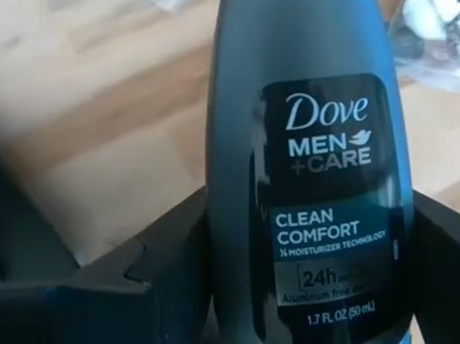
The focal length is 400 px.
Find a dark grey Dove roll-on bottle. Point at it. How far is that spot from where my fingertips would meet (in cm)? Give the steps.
Where the fingertips would meet: pixel (312, 204), depth ≈ 11.0 cm
Dark grey Dove roll-on bottle: pixel (310, 193), depth ≈ 7.3 cm
Forward = object depth - fingertip depth = 7.3 - 11.0 = -3.7 cm
Right of the fingertips ≈ -0.4 cm
Down from the fingertips ≈ -0.8 cm
Straight-line distance = √(forward² + right² + down²) = √((-3.7)² + (-0.4)² + (-0.8)²) = 3.8 cm
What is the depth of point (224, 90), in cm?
7.5
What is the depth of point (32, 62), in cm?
19.9
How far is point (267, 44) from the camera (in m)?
0.07
